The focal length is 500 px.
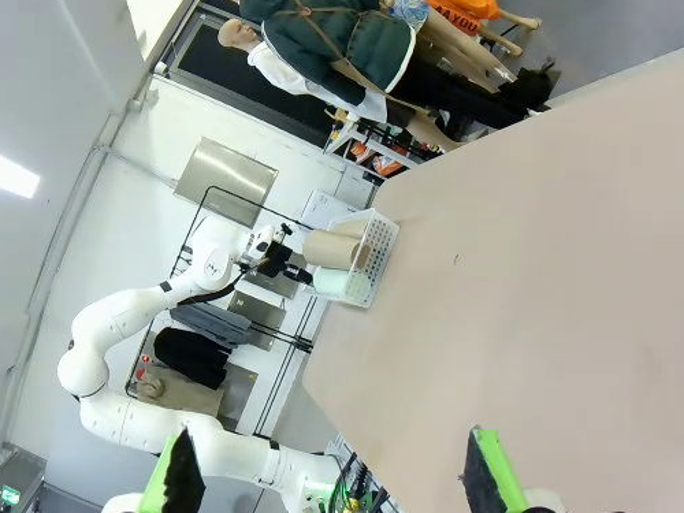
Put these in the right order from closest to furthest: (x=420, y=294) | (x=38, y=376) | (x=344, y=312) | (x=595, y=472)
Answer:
(x=595, y=472)
(x=420, y=294)
(x=344, y=312)
(x=38, y=376)

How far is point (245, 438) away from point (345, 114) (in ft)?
9.20

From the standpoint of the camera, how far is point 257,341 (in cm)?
440.8

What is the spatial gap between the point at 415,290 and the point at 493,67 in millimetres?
2026

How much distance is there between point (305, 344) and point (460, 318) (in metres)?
3.92

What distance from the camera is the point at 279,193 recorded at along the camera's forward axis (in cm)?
450.3

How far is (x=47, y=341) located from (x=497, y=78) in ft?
13.91

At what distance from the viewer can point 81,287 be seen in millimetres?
4074

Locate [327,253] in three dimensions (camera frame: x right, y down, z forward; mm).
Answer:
(-31, -6, 1080)

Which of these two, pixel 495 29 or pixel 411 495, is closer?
pixel 411 495

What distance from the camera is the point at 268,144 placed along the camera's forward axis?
449.0 centimetres

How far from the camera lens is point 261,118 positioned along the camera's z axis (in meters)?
4.51

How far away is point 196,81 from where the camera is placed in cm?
438.6

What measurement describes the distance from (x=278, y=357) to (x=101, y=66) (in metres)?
2.92

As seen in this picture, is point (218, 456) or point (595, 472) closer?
point (595, 472)

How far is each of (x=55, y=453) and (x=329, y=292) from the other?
4.30 m

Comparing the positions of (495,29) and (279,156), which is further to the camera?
(279,156)

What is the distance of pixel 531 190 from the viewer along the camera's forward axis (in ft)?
2.08

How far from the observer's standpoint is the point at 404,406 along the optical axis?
28.04 inches

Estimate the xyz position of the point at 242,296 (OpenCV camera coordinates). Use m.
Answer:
(-0.895, 0.354, 4.393)

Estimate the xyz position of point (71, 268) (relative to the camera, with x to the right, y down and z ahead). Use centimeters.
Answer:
(-246.3, 7.9, 405.7)

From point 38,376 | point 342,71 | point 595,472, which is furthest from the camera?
point 38,376

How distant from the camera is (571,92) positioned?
2183mm
